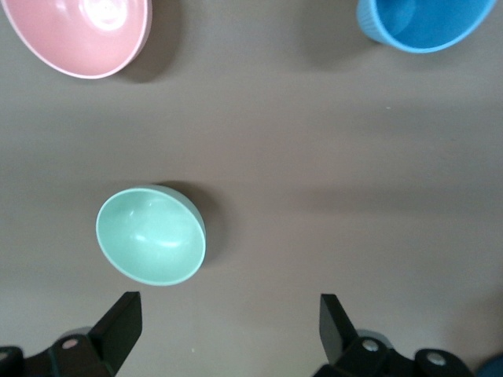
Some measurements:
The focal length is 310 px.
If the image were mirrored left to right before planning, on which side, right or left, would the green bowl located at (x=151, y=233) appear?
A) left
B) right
B) right
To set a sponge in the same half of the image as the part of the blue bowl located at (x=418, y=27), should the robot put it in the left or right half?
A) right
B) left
A) right
